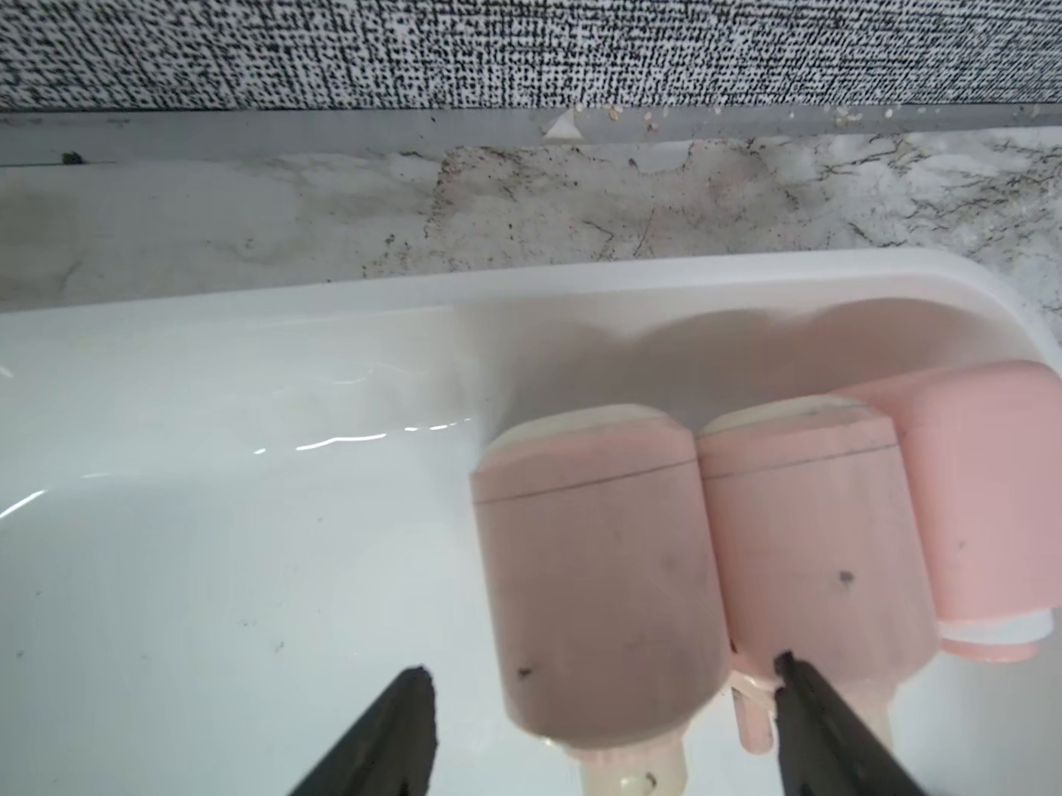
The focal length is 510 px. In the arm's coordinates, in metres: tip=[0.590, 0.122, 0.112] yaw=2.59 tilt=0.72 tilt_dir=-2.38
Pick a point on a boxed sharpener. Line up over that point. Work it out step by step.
Boxed sharpener: at (604, 585)
Going straight down, the gripper lands at: (604, 698)
Error right in the picture ~ 0.000 m
Error up in the picture ~ 0.020 m
Picture right, in the arm's axes = (cos(yaw), sin(yaw)) = (cos(2.59), sin(2.59)) = (-0.852, 0.524)
Picture up, in the arm's axes = (-sin(yaw), cos(yaw)) = (-0.524, -0.852)
Move = error right * picture right + error up * picture up = 0.000 * (-0.852, 0.524) + 0.020 * (-0.524, -0.852) = (-0.010, -0.017) m
New position = tip + move = (0.590, 0.122) + (-0.010, -0.017) = (0.580, 0.105) m
Length of the move = sqrt((-0.010)**2 + (-0.017)**2) = 0.01972 m
Lined up before moving (within 0.02 m)? 0.01972 < 0.02, so yes
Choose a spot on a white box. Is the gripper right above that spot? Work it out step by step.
White box: at (211, 303)
Going straight down, the gripper lands at: (604, 698)
Error right in the picture ~ -0.086 m
Error up in the picture ~ 0.074 m
Picture right, in the arm's axes = (cos(yaw), sin(yaw)) = (cos(2.59), sin(2.59)) = (-0.852, 0.524)
Picture up, in the arm's axes = (-sin(yaw), cos(yaw)) = (-0.524, -0.852)
Move = error right * picture right + error up * picture up = -0.086 * (-0.852, 0.524) + 0.074 * (-0.524, -0.852) = (0.034, -0.108) m
New position = tip + move = (0.590, 0.122) + (0.034, -0.108) = (0.624, 0.014) m
Length of the move = sqrt(0.034**2 + (-0.108)**2) = 0.113 m
Lined up (within 0.02 m)? 0.113 >= 0.02, so no
